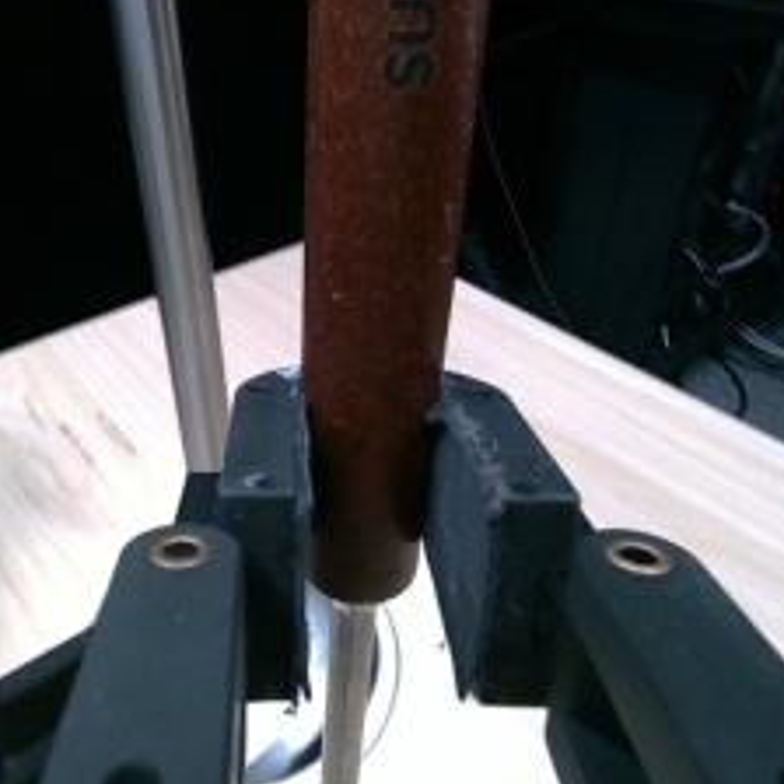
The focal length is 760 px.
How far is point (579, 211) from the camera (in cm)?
129.3
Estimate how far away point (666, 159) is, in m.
1.146
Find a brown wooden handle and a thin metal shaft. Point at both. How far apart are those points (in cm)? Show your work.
Brown wooden handle: at (400, 5), depth ≈ 7.2 cm
Thin metal shaft: at (173, 127), depth ≈ 20.4 cm
Gap in the image plane ≈ 5.2 cm
Depth gap = 20.4 − 7.2 = 13.2 cm
Total distance = √(gap in the image plane² + depth gap²) = √(5.2² + 13.2²) = 14.2 cm
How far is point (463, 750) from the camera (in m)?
0.317
